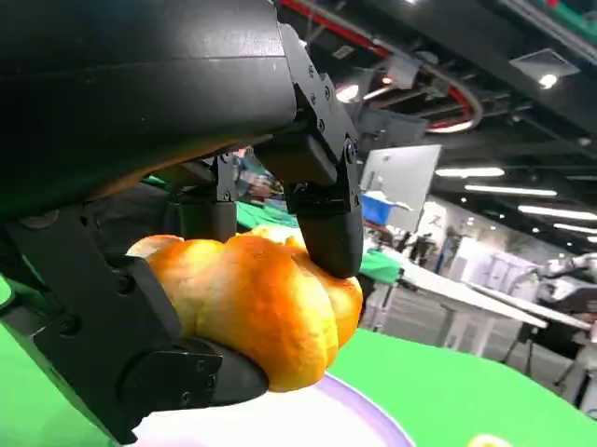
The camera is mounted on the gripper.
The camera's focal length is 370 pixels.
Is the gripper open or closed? It is closed around an object.
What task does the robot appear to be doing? Moving a food-like item over a plate
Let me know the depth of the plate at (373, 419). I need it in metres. Roughly 0.28 m.
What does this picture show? A black robotic gripper holds a shiny, golden-orange, bread-like item above a pale plate on a green surface, with a large workshop-like room behind.
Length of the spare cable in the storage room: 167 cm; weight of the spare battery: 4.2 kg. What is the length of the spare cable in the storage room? The spare cable is 167 cm long.
